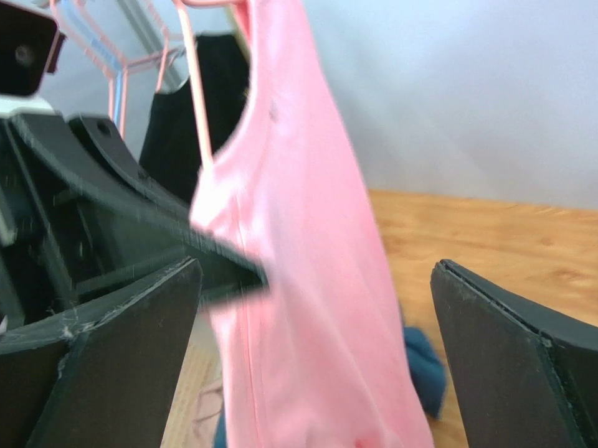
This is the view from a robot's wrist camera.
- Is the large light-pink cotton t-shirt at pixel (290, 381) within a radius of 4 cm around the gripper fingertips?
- no
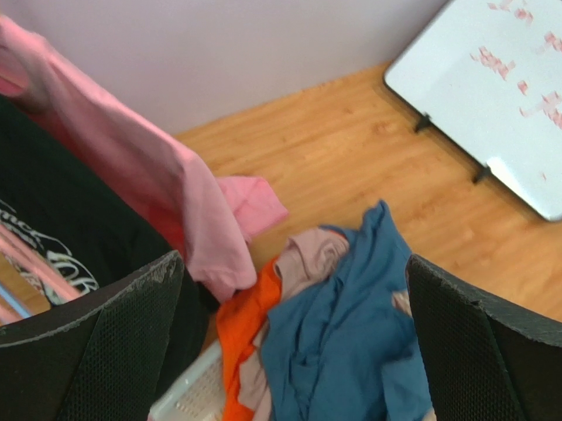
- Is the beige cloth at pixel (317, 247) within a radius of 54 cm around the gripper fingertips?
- yes
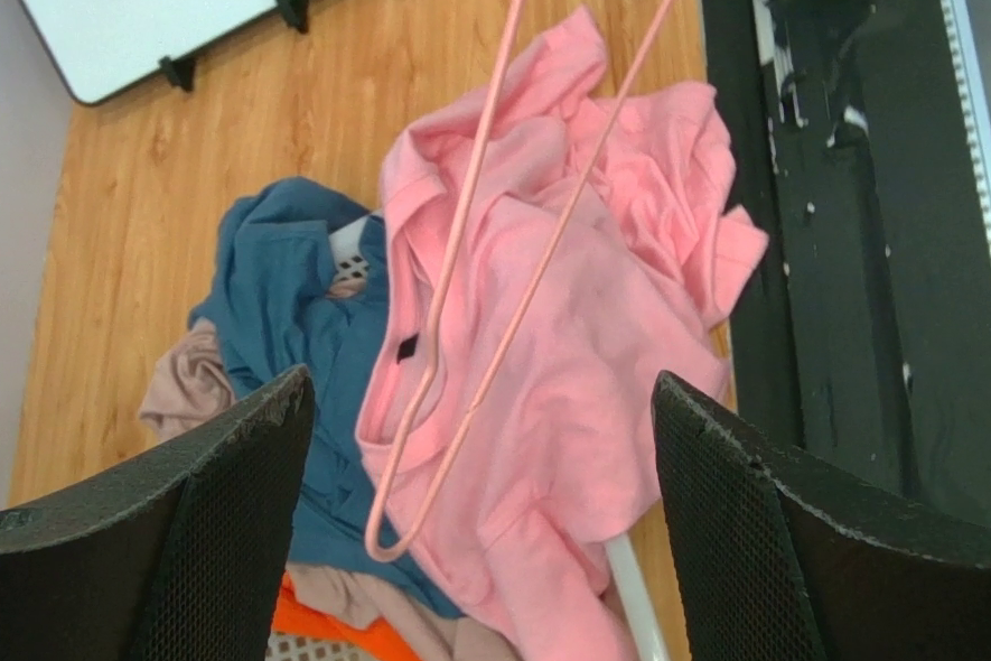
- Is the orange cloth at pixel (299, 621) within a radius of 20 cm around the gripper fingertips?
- no
